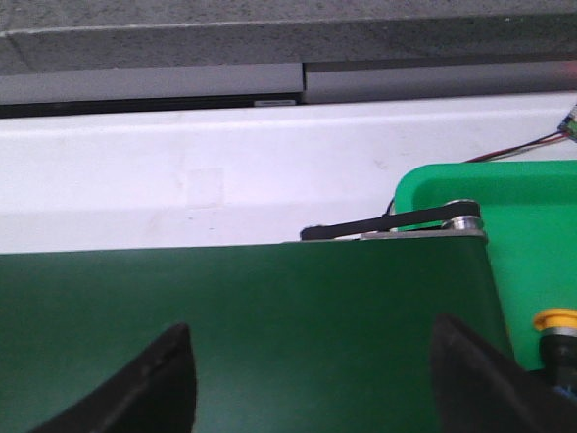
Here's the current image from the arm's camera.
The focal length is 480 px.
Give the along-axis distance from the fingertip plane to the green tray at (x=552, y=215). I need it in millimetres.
roughly 265 mm
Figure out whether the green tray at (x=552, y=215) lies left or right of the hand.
right
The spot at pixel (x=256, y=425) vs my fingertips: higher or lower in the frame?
lower
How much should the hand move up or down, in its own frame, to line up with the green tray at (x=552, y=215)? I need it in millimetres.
57 mm down
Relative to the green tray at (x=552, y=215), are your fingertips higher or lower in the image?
lower
